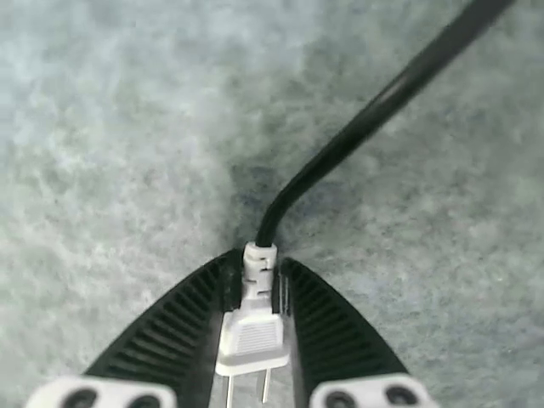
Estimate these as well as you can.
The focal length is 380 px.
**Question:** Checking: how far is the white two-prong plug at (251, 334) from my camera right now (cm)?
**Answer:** 11.8

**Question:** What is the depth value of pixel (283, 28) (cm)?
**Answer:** 8.8

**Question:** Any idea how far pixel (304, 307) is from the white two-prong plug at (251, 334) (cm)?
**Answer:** 2.6

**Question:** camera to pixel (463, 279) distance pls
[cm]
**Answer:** 12.0

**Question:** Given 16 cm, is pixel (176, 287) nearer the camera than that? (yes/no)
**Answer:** Yes.

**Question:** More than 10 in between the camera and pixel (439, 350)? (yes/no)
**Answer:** No.

